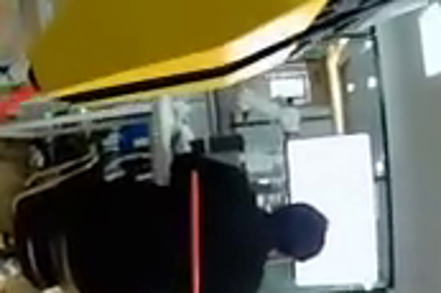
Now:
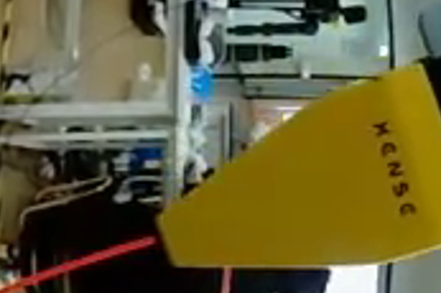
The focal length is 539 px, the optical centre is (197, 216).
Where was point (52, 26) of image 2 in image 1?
[25, 16]
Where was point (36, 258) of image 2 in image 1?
[32, 244]
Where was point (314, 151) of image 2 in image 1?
out of view
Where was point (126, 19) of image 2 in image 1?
hidden
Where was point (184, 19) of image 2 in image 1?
out of view
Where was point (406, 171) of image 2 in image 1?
out of view
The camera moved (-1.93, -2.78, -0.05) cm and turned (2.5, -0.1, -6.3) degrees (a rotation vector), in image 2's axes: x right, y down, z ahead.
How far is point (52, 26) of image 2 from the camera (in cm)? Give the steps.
In image 1: (25, 16)
Lens distortion: too large to triangulate
Depth: about 237.5 cm
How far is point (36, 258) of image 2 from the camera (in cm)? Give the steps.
In image 1: (32, 244)
Lens distortion: too large to triangulate
Depth: about 148.0 cm
